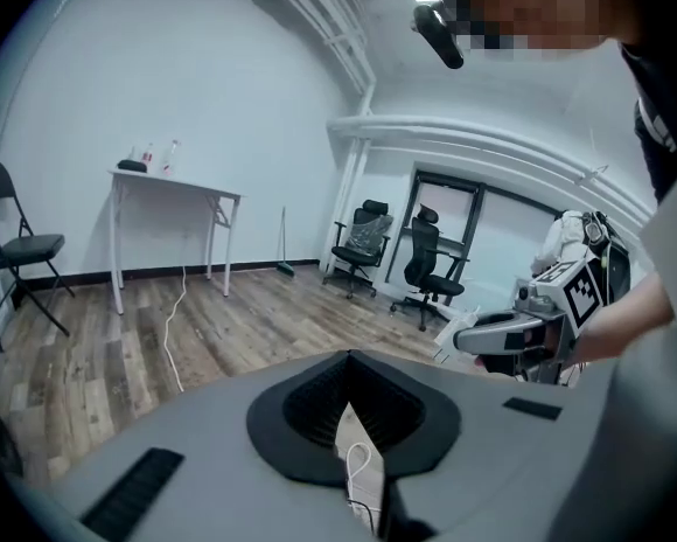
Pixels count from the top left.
The spot at (242,221) and the spot at (364,201): which is further from the camera? Reply in plain English.
The spot at (364,201) sits farther back.
At what distance from the camera does the spot at (333,130) appear? No need to be exact. Reply in plain English.
Roughly 2.1 m.
Quick check: how far is the spot at (307,254) from the spot at (333,130)? No need to be exact. Reply in plain English.
Around 1.9 m, point to point.
What's the depth to the spot at (488,290)? No need to be exact. Reply in plain English.
Estimated at 2.0 m.
